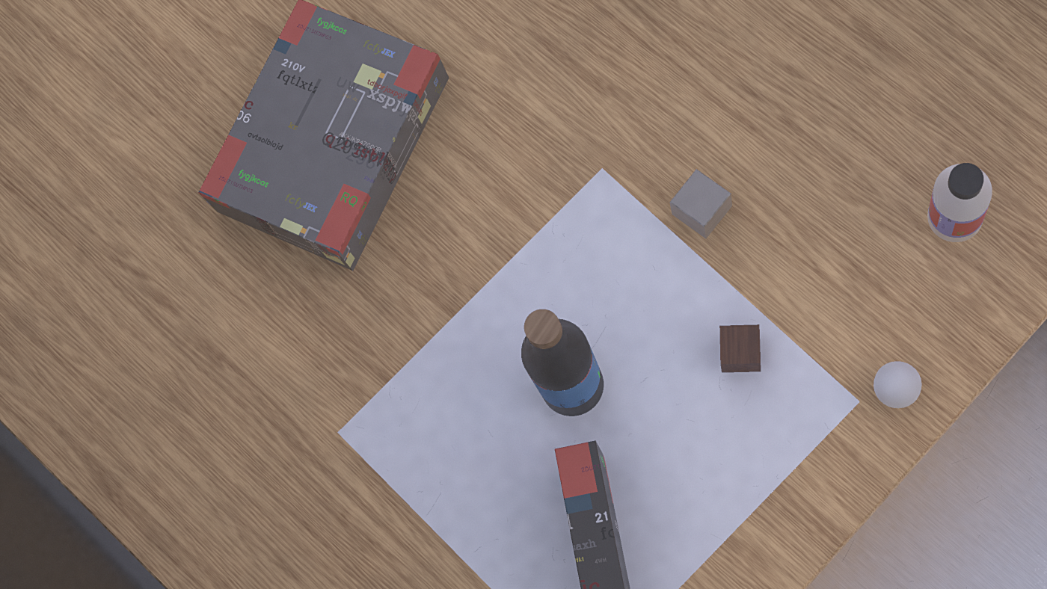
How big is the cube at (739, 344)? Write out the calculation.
True span ≈ 4.3 cm
Edges: (739, 325), (740, 372)
Span in the image = sqrt((740 - 739)^2 + (372 - 325)^2) = 47 px
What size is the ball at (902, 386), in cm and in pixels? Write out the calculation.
True span ≈ 4.2 cm
Edges: (875, 377), (919, 392)
Span in the image = sqrt((919 - 875)^2 + (392 - 377)^2) = 46 px
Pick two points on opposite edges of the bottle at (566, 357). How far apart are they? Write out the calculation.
True span ≈ 5.7 cm
Edges: (532, 378), (589, 344)
Span in the image = sqrt((589 - 532)^2 + (378 - 344)^2) = 66 px
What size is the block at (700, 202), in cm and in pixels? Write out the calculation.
True span ≈ 4.7 cm
Edges: (685, 223), (716, 184)
Span in the image = sqrt((716 - 685)^2 + (223 - 184)^2) = 50 px
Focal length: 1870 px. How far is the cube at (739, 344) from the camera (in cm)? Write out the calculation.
Distance = focal length * true span / span in the image = 1870 * 4.3 / 47 = 171.1 cm
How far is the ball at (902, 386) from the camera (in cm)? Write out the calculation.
Distance = focal length * true span / span in the image = 1870 * 4.2 / 46 = 170.7 cm
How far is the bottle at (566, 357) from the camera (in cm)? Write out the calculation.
Distance = focal length * true span / span in the image = 1870 * 5.7 / 66 = 161.5 cm
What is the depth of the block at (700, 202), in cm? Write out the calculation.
Distance = focal length * true span / span in the image = 1870 * 4.7 / 50 = 175.8 cm
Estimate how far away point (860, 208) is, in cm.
176.7
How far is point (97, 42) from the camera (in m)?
1.919
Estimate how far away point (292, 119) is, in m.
1.799
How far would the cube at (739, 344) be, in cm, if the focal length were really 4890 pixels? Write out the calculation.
Distance = focal length * true span / span in the image = 4890 * 4.3 / 47 = 447.4 cm
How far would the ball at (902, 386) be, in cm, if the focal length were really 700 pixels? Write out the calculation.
Distance = focal length * true span / span in the image = 700 * 4.2 / 46 = 63.9 cm
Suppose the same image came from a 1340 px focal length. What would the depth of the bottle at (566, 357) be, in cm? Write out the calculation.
Distance = focal length * true span / span in the image = 1340 * 5.7 / 66 = 115.7 cm
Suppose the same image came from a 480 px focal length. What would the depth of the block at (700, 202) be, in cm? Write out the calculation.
Distance = focal length * true span / span in the image = 480 * 4.7 / 50 = 45.1 cm
